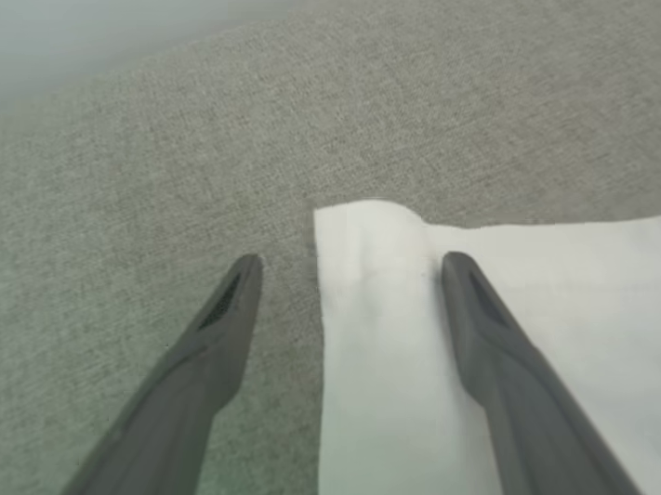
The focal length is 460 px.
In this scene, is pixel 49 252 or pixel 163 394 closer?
pixel 163 394

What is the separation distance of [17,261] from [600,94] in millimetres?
167

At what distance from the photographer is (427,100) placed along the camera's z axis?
13.1cm

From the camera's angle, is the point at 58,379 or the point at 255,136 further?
the point at 255,136

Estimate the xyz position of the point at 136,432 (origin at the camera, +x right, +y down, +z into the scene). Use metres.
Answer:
(-0.028, 0.027, 0.065)

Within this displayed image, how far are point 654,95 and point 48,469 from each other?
18.4cm

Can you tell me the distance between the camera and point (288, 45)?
0.145 m

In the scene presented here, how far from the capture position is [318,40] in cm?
14.6

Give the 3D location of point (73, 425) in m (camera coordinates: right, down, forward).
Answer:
(-0.053, 0.037, 0.093)

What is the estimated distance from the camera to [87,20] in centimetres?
26.2

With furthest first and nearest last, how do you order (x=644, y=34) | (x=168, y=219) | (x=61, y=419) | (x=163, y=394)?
(x=644, y=34)
(x=168, y=219)
(x=61, y=419)
(x=163, y=394)

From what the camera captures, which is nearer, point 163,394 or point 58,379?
point 163,394

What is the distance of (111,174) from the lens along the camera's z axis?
4.86 inches

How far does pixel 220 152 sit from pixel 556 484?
10.7 cm

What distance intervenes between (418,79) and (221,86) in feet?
0.195

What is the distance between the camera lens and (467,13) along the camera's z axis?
15.1cm

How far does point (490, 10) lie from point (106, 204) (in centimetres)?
13.8

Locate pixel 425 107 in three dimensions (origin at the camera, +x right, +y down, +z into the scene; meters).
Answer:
(0.028, -0.041, 0.130)

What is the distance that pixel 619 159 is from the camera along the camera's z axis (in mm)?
119

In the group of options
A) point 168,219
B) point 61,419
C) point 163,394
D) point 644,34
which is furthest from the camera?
point 644,34

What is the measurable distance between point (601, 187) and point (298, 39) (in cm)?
10.2

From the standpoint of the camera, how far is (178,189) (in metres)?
0.119

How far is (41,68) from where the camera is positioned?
0.891ft
